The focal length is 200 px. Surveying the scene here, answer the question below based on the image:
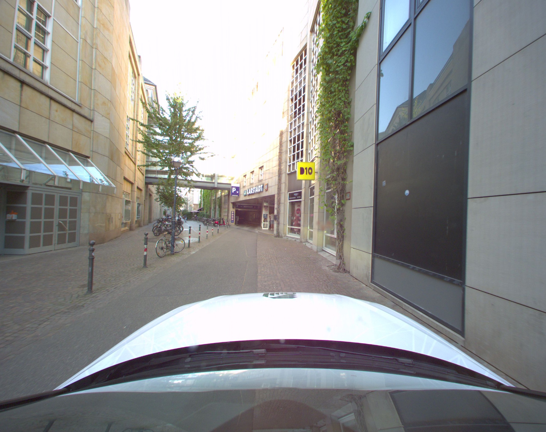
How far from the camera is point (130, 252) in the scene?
8.32m

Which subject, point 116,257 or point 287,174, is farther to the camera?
point 287,174

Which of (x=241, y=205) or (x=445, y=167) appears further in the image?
(x=241, y=205)

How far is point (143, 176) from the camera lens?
2173 cm

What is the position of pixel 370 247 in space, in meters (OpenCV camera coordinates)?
(2.05, 0.70, 4.50)

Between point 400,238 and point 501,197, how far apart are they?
151 cm

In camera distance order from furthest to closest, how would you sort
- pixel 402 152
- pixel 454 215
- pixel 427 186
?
pixel 402 152
pixel 427 186
pixel 454 215

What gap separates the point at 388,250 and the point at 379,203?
0.95m

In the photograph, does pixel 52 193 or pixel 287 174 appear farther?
pixel 287 174

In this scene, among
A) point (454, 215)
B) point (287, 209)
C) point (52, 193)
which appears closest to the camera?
point (454, 215)

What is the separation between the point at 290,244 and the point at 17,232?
10622 mm

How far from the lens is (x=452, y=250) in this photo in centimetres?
255

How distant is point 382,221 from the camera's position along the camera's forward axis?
4115 millimetres

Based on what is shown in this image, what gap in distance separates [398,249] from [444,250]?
1.03m

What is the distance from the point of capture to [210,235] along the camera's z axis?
1599 centimetres

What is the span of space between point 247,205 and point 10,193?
2275cm

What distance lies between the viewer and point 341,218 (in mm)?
6142

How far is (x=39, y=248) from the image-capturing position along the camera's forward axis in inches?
288

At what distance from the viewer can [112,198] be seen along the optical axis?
11.0 m

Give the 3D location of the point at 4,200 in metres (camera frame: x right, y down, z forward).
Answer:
(-9.12, -0.48, 6.84)

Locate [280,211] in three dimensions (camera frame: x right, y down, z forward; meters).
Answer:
(0.28, -0.23, 15.16)

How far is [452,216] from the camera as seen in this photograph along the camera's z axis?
2.58 meters

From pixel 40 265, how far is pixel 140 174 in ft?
55.8
